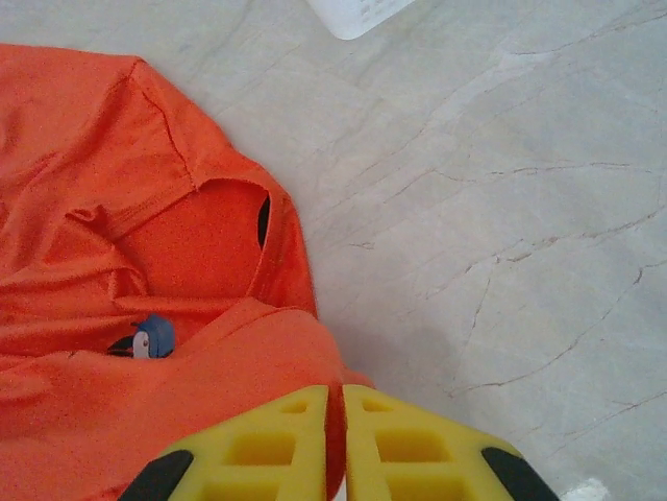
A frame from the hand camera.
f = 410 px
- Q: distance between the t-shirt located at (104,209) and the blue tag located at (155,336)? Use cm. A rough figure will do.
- The segment joining the t-shirt located at (104,209) and the blue tag located at (155,336) has a length of 11 centimeters.
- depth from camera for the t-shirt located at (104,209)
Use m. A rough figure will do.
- The t-shirt located at (104,209) appears at a camera distance of 0.30 meters.
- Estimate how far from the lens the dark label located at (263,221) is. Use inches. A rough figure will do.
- Measured from the camera, the dark label located at (263,221) is 11 inches away.
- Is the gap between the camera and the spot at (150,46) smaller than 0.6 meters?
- Yes
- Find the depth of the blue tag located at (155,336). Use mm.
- The range from the camera to the blue tag located at (155,336) is 266 millimeters.
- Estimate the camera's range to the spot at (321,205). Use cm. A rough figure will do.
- Seen from the camera, the spot at (321,205) lies at a depth of 28 centimeters.
